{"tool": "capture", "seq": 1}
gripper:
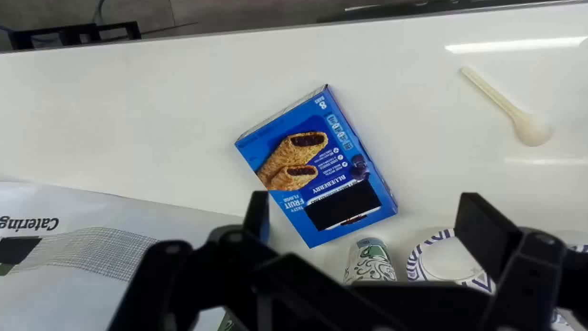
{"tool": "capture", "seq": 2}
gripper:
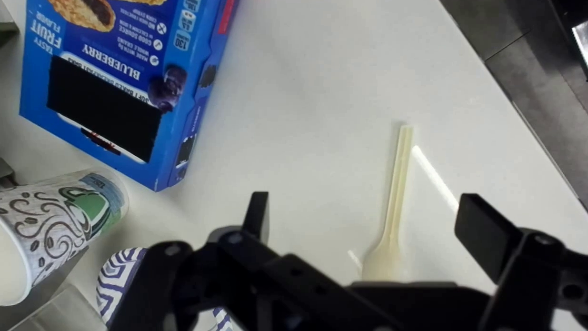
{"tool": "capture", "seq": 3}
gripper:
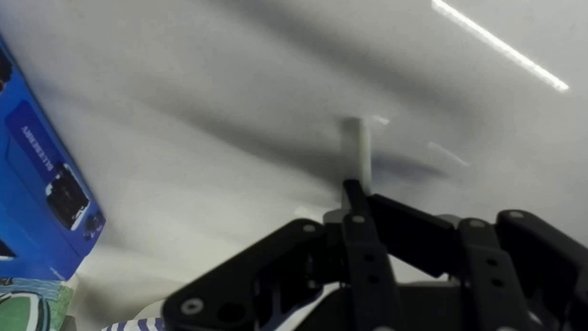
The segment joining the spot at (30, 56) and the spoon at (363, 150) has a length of 138 mm.
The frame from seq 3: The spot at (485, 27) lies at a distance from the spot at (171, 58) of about 111 mm.
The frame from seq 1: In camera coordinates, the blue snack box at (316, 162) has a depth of 464 mm.
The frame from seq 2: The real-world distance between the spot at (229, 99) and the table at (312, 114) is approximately 72 mm.
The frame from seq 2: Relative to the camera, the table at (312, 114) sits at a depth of 269 mm.
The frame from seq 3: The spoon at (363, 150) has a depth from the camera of 153 mm.
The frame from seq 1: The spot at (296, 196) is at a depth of 492 mm.
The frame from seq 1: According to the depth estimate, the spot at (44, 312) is 393 mm from the camera.
